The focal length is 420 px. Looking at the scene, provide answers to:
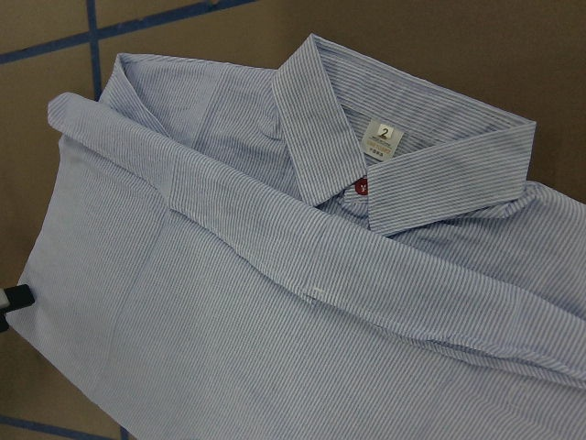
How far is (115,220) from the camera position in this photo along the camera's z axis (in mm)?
384

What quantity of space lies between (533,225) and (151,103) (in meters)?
0.306

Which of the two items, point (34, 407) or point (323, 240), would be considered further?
point (34, 407)

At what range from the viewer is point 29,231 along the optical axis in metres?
0.426

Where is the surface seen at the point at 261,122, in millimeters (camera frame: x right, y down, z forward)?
(-25, -74, 324)

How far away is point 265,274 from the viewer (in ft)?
1.063

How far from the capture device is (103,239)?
39.0 centimetres

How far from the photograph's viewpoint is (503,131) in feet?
0.859

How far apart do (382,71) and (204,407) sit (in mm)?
299

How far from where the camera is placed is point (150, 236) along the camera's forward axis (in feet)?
1.218

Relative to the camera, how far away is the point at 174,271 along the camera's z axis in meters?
0.365

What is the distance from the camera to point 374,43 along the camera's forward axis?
0.300 metres

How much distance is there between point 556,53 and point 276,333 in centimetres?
27.0

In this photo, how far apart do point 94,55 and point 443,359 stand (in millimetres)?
381

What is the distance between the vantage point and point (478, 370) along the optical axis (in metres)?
0.277

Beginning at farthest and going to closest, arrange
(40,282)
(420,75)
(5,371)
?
(5,371) > (40,282) > (420,75)

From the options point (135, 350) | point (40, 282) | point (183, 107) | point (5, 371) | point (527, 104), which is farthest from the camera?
point (5, 371)

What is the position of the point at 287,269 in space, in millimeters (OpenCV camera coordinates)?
(-5, 38, 315)

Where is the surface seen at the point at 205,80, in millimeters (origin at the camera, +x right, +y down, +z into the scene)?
(-70, -110, 336)

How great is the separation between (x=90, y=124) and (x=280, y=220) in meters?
0.188

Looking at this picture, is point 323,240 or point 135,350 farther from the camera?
point 135,350

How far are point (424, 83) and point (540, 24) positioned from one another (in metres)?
0.076

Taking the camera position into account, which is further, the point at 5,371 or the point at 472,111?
the point at 5,371
